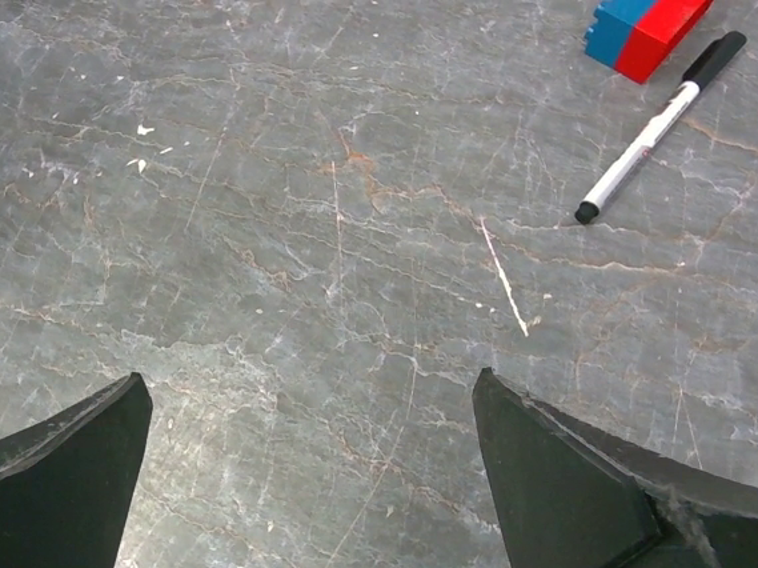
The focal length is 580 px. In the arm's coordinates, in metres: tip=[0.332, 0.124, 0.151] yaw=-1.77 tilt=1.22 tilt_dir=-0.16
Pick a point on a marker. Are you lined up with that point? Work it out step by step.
Marker: at (725, 47)
Going straight down, the gripper lands at: (345, 449)
Offset right in the image ≈ 0.212 m
Offset up in the image ≈ 0.211 m
Image right, in the arm's axes = (cos(yaw), sin(yaw)) = (cos(-1.77), sin(-1.77)) = (-0.198, -0.980)
Image up, in the arm's axes = (-sin(yaw), cos(yaw)) = (0.980, -0.198)
Move = offset right · image right + offset up · image up = 0.212 · (-0.198, -0.980) + 0.211 · (0.980, -0.198) = (0.165, -0.250) m
New position = tip + move = (0.332, 0.124) + (0.165, -0.250) = (0.497, -0.126) m
Length of the move = √(0.165² + (-0.250)²) = 0.300 m
Lined up (within 0.02 m)? 0.300 ≥ 0.02, so no
